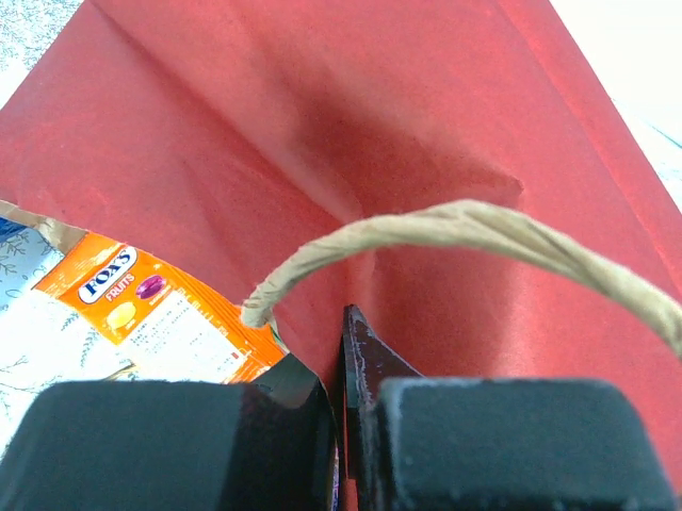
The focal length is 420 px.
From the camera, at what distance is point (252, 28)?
17.4 centimetres

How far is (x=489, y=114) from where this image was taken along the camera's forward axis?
0.21 metres

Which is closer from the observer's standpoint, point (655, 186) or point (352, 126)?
point (352, 126)

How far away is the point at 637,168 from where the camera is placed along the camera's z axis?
0.23m

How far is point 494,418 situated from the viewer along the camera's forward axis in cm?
3.2

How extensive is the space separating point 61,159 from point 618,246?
10.27 inches

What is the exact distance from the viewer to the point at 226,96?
173 mm

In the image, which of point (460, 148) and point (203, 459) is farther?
point (460, 148)

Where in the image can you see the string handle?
(448, 229)

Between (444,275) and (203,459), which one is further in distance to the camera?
(444,275)

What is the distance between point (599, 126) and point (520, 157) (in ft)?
0.19

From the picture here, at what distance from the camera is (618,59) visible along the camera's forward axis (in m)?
0.34

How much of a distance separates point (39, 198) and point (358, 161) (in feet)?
0.41

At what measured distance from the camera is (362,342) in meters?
0.10

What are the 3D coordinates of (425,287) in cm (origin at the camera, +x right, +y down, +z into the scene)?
(3.6, 1.3, 19.0)

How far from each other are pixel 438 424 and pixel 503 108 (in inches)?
8.46

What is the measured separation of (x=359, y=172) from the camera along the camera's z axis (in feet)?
0.64

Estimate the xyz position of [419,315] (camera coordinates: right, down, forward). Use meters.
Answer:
(0.032, 0.025, 0.188)
